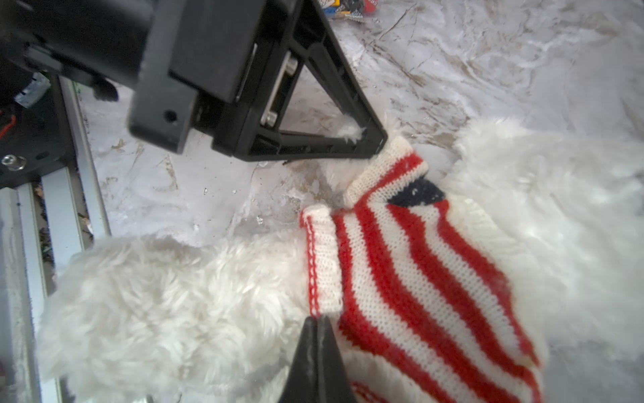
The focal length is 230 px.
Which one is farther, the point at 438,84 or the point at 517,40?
the point at 517,40

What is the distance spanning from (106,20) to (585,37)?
489 millimetres

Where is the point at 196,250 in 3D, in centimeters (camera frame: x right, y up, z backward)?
(-5.6, -2.3, -10.6)

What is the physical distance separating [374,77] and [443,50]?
0.099 metres

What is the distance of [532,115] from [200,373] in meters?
0.352

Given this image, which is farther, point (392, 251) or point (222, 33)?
point (392, 251)

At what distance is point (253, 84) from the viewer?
8.6 centimetres

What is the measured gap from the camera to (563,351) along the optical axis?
6.54 inches

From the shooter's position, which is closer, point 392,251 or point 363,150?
point 392,251

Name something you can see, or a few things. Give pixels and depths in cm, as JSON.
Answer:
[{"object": "sweater", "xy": [418, 265], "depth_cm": 10.4}]

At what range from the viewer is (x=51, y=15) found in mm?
64

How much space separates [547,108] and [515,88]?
3.8 centimetres

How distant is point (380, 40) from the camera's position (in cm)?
27.8

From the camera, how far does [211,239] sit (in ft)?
0.616

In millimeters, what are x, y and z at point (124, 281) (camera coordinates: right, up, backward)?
(-75, -30, -89)

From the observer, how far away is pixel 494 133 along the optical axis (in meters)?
0.158

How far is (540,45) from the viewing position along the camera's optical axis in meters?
0.285

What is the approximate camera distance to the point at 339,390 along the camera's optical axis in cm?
6.0
